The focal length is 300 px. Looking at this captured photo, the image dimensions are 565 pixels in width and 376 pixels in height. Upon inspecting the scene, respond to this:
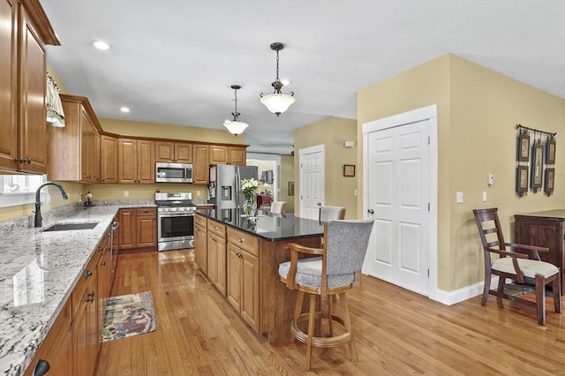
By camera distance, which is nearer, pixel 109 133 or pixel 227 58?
pixel 227 58

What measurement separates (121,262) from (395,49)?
4877mm

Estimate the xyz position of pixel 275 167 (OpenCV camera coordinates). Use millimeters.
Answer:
(-247, -773, 11180)

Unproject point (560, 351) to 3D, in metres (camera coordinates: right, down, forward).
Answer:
(2.03, 1.20, 2.19)

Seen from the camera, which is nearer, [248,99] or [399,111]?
[399,111]

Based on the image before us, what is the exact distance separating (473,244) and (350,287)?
203cm

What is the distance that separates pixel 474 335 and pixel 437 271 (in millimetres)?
820

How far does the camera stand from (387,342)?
2328 millimetres

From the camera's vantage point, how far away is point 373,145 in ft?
13.0

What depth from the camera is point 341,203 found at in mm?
5922

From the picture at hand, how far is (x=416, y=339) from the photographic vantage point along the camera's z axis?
7.77 ft

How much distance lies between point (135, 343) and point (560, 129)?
20.2 feet

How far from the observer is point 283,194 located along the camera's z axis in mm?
10422

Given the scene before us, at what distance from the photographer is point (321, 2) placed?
2254mm

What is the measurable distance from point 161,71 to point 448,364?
392 cm

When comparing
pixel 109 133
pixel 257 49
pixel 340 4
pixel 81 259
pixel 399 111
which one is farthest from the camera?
pixel 109 133

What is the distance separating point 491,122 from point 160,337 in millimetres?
4064

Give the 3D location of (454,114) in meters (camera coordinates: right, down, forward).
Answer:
(1.77, -0.76, 3.09)

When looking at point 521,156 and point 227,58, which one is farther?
point 521,156

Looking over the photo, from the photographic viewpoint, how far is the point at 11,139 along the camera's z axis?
1.46 meters

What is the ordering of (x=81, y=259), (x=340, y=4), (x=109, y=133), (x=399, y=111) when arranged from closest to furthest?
1. (x=81, y=259)
2. (x=340, y=4)
3. (x=399, y=111)
4. (x=109, y=133)

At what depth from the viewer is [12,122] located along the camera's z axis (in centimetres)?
147

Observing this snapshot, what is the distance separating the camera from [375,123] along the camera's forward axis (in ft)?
12.8
